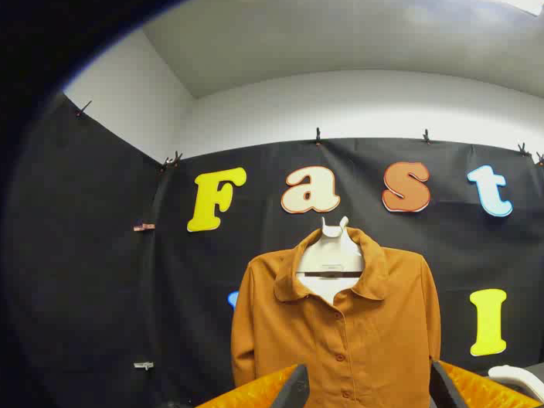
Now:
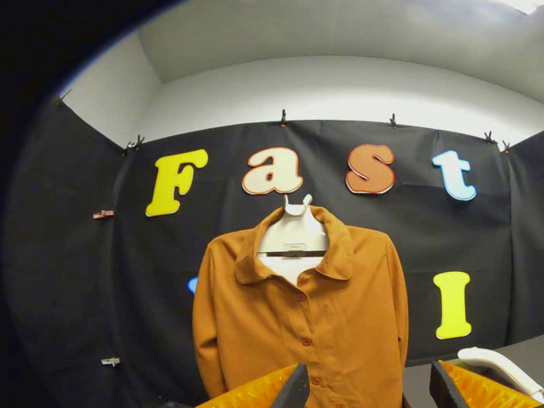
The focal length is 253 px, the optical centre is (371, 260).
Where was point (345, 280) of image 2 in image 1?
[380, 300]
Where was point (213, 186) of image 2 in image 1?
[253, 204]
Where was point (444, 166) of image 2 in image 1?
[479, 181]
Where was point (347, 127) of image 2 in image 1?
[381, 144]
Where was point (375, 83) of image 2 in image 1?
[407, 99]
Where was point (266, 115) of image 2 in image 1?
[302, 133]
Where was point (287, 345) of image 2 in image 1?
[321, 359]
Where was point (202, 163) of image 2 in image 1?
[241, 181]
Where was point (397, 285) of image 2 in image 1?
[431, 305]
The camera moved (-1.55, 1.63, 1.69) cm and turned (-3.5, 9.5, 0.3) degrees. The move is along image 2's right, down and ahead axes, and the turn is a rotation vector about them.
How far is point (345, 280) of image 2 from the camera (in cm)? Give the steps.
In image 1: (380, 300)
Lens distortion: too large to triangulate
Depth by eye ≈ 47.0 cm
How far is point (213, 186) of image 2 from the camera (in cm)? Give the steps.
In image 1: (253, 204)
Lens distortion: too large to triangulate
Depth by eye ≈ 82.0 cm
